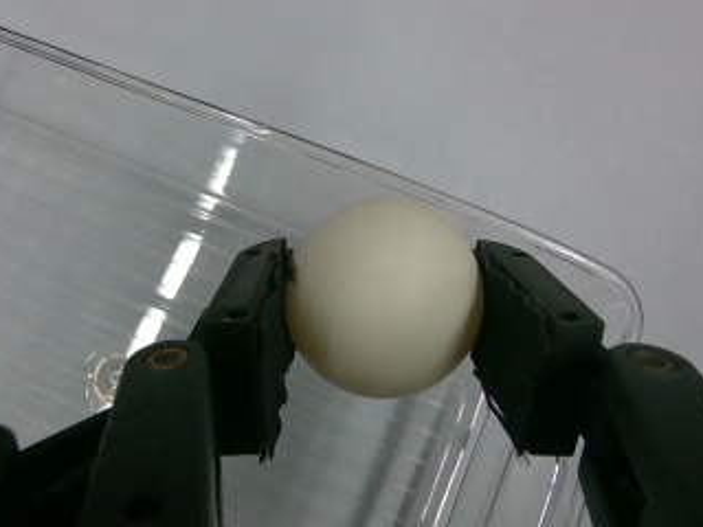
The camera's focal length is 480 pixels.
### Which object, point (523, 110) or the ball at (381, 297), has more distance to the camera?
The farther one is point (523, 110).

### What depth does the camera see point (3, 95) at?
183 mm from the camera.

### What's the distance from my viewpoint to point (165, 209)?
Roughly 179 mm.

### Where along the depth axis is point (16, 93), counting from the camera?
Roughly 184 mm.

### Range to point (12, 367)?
Roughly 169 mm.

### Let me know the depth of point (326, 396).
It's 171 mm away.

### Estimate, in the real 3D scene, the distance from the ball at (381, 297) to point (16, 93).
I'd say 192 mm.

